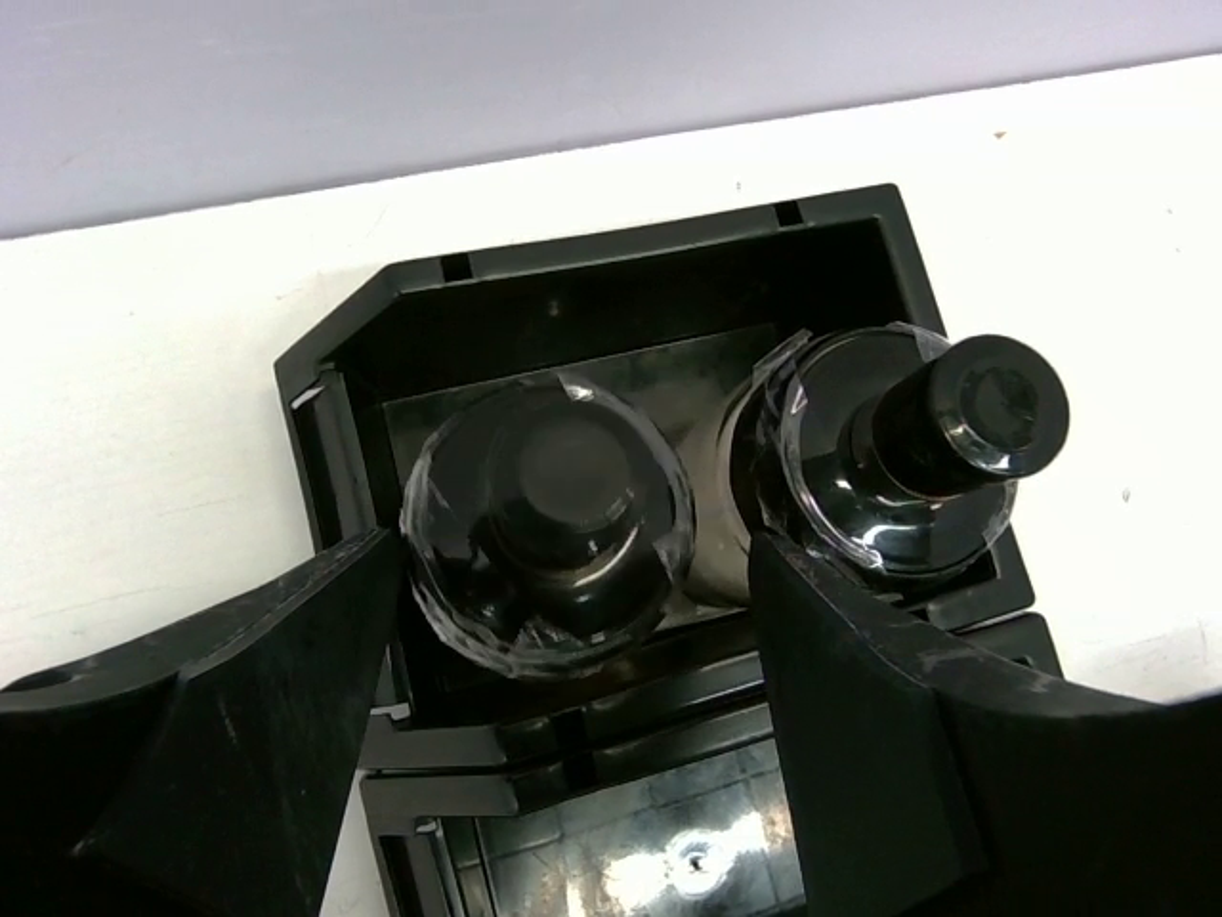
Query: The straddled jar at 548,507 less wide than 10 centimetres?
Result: yes
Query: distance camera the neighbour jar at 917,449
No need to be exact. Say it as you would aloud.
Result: thirteen centimetres
